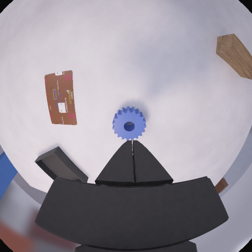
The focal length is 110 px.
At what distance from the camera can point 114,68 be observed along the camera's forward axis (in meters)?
0.121

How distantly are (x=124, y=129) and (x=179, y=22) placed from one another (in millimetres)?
180

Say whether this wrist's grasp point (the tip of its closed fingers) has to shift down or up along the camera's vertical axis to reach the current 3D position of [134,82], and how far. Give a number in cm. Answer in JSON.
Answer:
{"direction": "up", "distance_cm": 7.4}

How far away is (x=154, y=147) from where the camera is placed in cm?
17.9

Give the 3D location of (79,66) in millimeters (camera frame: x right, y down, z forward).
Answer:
(-62, -80, 117)

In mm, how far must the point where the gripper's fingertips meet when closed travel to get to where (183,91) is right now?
107

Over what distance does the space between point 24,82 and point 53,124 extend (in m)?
0.105

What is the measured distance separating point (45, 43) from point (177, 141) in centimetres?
28.0

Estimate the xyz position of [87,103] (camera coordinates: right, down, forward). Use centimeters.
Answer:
(-5.5, -3.3, 14.2)

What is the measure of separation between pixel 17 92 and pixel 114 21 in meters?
0.217

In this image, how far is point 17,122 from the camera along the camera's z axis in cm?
15.3

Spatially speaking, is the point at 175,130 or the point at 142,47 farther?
the point at 175,130

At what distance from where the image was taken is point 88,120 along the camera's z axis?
0.506 feet

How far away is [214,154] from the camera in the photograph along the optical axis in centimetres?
19.9

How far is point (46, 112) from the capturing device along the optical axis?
0.481 ft

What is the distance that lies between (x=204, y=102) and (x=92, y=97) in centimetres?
18.0

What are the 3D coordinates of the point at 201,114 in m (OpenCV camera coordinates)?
(0.131, -0.021, 0.149)

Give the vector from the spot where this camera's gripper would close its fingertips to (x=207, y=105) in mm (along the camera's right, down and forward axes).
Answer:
(134, -53, 36)

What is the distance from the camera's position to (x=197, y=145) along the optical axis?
18.1cm

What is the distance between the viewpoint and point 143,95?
13.8cm

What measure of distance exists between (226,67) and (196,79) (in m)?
0.084

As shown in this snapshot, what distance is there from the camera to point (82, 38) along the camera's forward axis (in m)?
0.098

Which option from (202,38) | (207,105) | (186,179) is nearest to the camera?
(202,38)

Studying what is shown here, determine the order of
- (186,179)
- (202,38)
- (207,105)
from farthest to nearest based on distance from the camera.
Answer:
(186,179), (207,105), (202,38)

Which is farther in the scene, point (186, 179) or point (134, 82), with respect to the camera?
point (186, 179)
